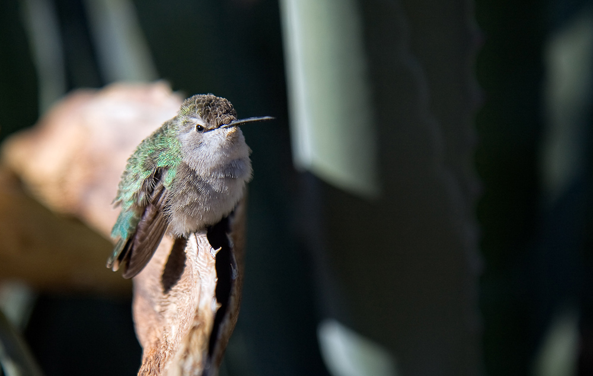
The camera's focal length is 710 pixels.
- sensor-to-hummingbird at (179, 179) distance: 240 mm
- the hummingbird at (179, 179)_width: 38 mm
